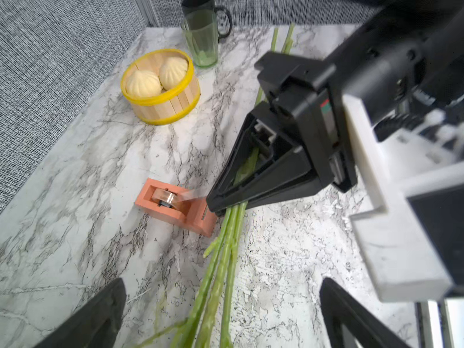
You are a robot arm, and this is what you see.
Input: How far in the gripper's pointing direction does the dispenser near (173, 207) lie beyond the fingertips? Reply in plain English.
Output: About 172 millimetres.
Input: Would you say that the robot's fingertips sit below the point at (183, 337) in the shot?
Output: No.
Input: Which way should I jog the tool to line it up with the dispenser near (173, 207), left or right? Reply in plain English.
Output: The answer is left.
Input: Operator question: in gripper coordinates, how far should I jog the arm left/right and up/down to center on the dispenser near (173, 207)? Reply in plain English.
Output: The gripper should go 64 millimetres left and 76 millimetres down.
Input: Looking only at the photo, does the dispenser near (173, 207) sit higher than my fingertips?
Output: Yes.
